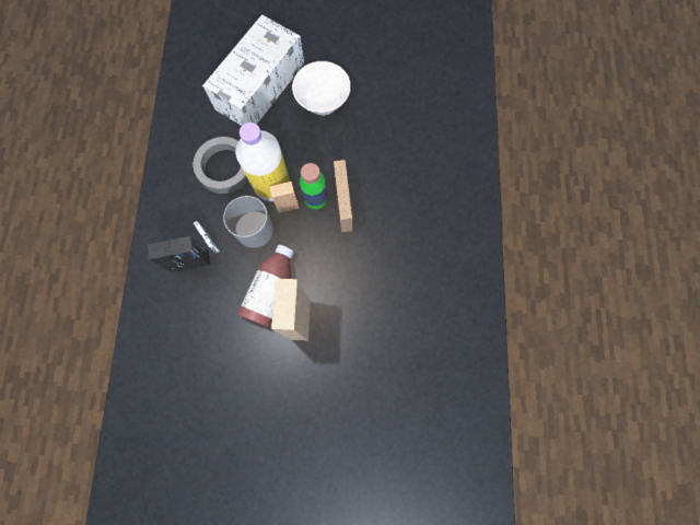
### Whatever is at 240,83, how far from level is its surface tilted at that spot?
0 deg

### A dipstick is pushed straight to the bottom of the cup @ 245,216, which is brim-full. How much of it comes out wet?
0.068m

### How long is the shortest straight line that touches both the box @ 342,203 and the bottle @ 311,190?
0.019m

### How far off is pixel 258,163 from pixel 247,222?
0.149m

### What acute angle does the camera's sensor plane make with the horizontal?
14 deg

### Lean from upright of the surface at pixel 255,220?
90 deg

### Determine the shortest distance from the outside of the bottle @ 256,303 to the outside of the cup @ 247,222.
0.027m

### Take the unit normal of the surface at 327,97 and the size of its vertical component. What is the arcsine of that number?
90 deg

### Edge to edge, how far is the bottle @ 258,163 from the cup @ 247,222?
0.024m

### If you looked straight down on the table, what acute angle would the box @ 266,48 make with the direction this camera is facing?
35 deg

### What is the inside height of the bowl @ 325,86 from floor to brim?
0.040m

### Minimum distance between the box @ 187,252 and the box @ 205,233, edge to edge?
0.009m

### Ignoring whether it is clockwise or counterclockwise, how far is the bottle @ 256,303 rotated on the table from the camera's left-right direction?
68 deg

